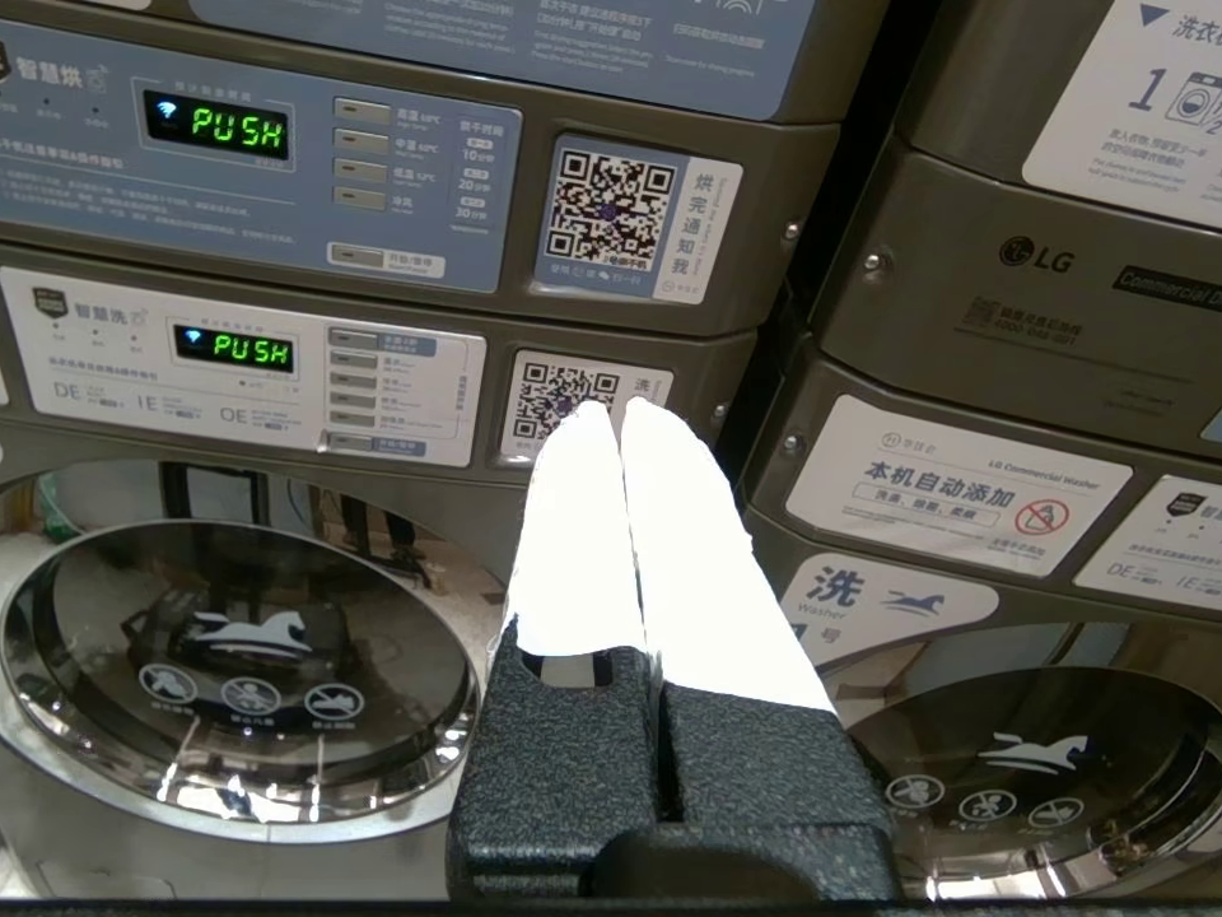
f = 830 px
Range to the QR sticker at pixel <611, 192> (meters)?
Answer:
Maybe 0.442m.
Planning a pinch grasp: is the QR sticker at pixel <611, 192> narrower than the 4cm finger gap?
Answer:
no
